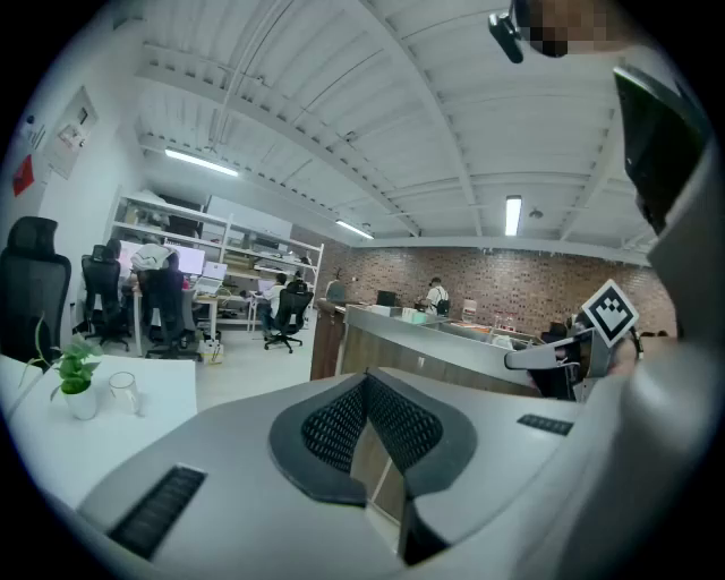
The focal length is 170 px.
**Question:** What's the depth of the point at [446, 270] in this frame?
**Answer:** About 3614 millimeters.

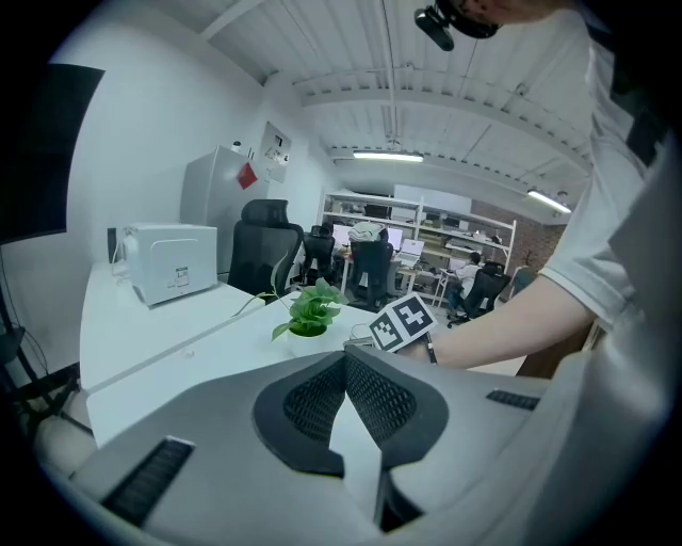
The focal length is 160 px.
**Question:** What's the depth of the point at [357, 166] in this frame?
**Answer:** About 3369 millimeters.

